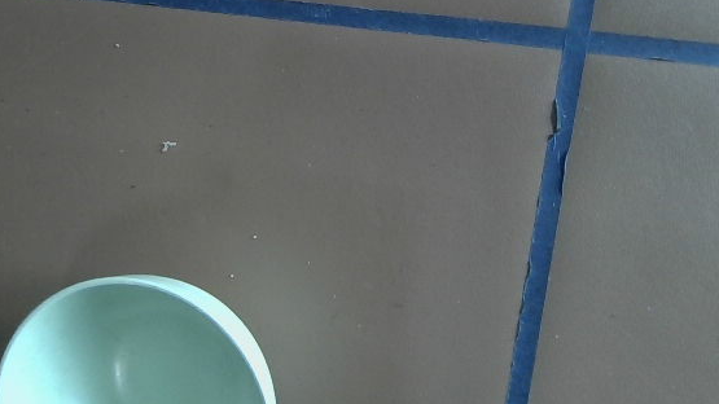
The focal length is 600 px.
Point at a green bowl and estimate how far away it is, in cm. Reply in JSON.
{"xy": [127, 360], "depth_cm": 31.9}
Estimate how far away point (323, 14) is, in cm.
30.1
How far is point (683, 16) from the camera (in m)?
0.270
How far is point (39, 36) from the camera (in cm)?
33.1
